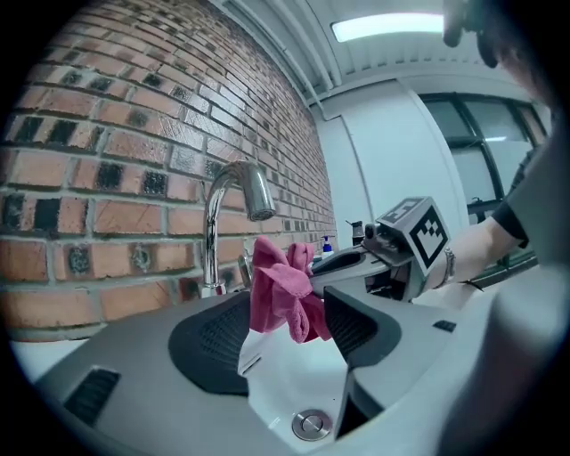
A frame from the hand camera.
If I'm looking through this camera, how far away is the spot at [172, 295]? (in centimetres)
17.0 centimetres
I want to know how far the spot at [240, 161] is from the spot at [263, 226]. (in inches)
11.5 inches
